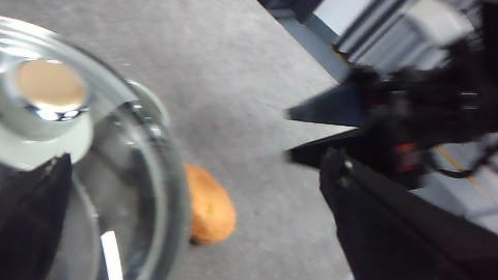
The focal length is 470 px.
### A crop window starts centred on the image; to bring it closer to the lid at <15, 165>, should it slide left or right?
left

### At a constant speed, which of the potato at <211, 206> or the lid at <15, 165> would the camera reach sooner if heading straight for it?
the lid

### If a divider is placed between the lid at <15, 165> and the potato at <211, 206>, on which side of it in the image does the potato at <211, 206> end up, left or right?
right

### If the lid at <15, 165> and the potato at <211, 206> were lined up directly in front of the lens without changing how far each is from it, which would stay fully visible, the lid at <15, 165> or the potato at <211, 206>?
the lid

